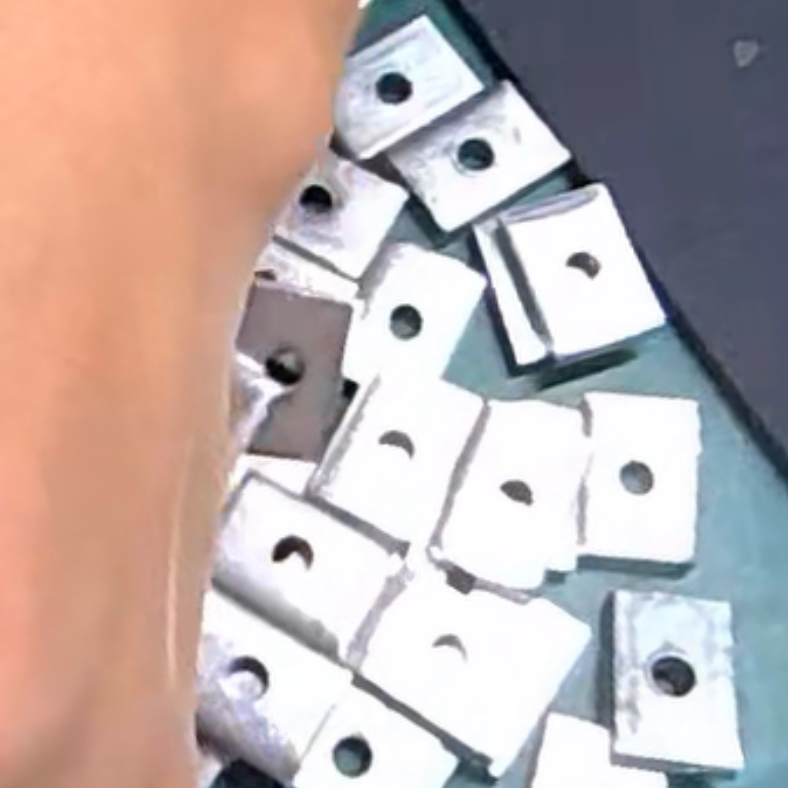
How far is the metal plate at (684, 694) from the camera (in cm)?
23.8
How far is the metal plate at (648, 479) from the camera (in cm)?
25.2
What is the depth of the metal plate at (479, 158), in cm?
27.5
